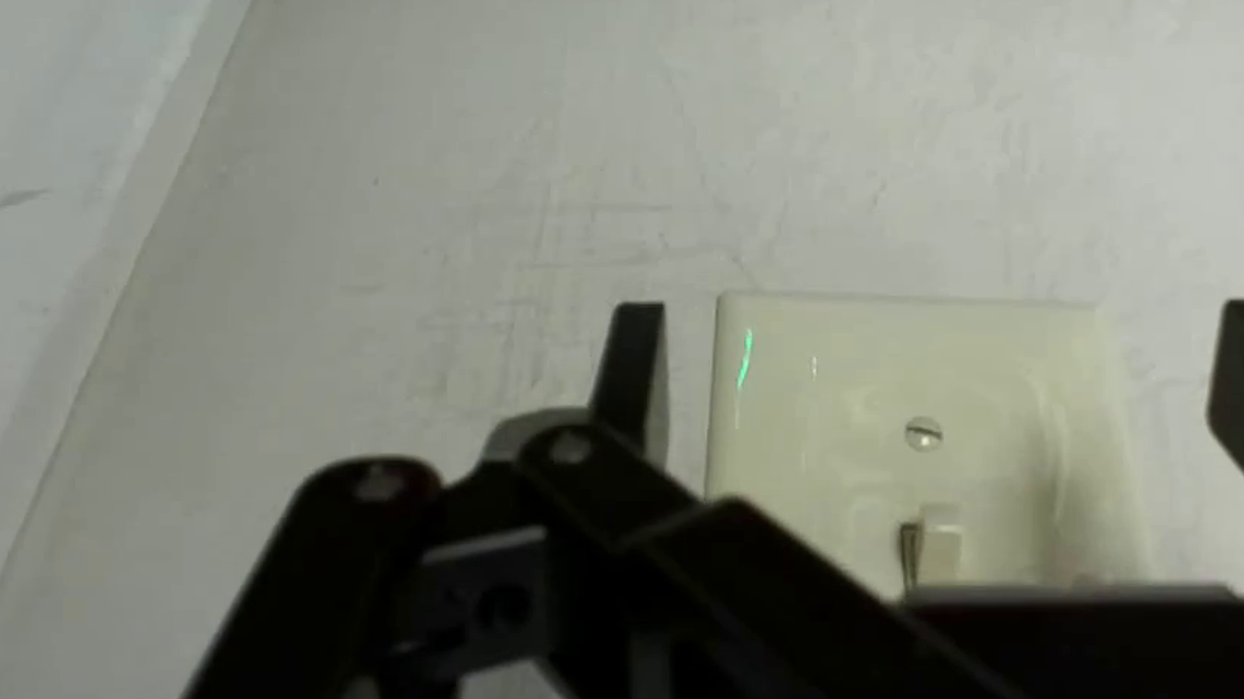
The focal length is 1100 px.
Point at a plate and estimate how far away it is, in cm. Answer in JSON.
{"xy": [880, 383], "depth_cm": 21.4}
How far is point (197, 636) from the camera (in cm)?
18.6
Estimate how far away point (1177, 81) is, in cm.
26.5
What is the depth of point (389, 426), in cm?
20.9
